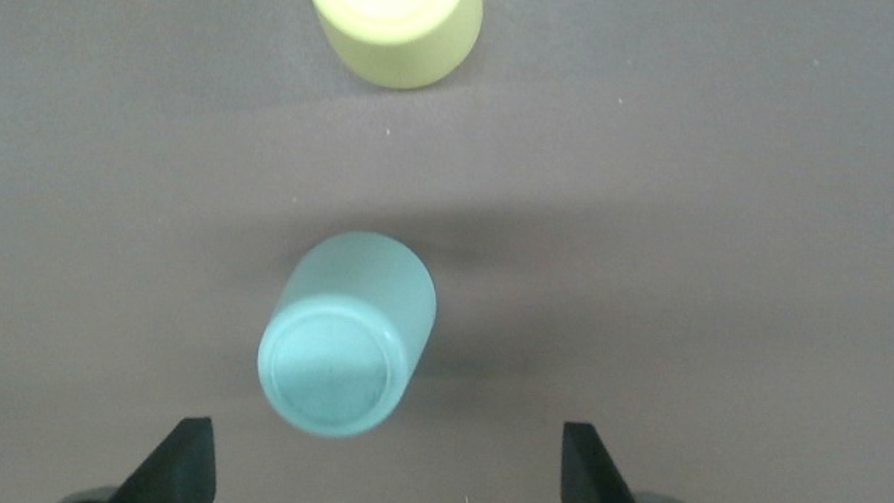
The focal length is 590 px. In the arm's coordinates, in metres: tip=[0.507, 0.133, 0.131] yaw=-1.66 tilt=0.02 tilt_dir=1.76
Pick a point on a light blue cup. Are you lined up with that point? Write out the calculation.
Light blue cup: pixel (343, 344)
Going straight down, the gripper lands at: (405, 367)
Offset right in the picture ≈ -0.022 m
Offset up in the picture ≈ 0.009 m
Picture right, in the arm's axes = (cos(yaw), sin(yaw)) = (cos(-1.66), sin(-1.66)) = (-0.089, -0.996)
Picture up, in the arm's axes = (-sin(yaw), cos(yaw)) = (0.996, -0.089)
Move = offset right × picture right + offset up × picture up = -0.022 × (-0.089, -0.996) + 0.009 × (0.996, -0.089) = (0.011, 0.021) m
Goal = tip + move = (0.507, 0.133) + (0.011, 0.021) = (0.518, 0.154) m
Length of the move = √(0.011² + 0.021²) = 0.024 m
Lined up (within 0.02 m)? 0.024 ≥ 0.02, so no
